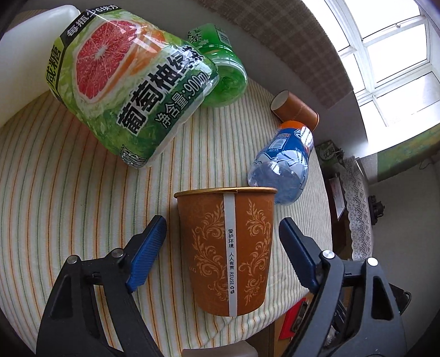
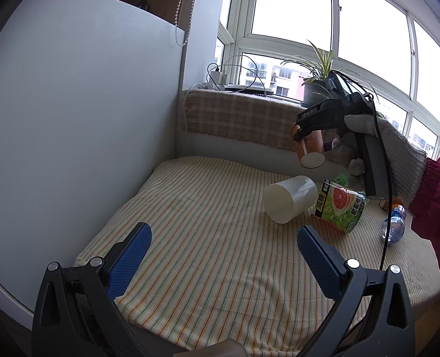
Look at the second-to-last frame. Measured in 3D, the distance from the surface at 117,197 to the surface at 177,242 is 5.6 centimetres.
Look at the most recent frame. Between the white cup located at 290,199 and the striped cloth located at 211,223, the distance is 13.3 centimetres.
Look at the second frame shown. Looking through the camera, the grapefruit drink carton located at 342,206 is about 25.5 centimetres away.
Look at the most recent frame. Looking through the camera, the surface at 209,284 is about 18.4 centimetres away.
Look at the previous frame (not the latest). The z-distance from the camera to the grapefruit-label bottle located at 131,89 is 5.7 centimetres.
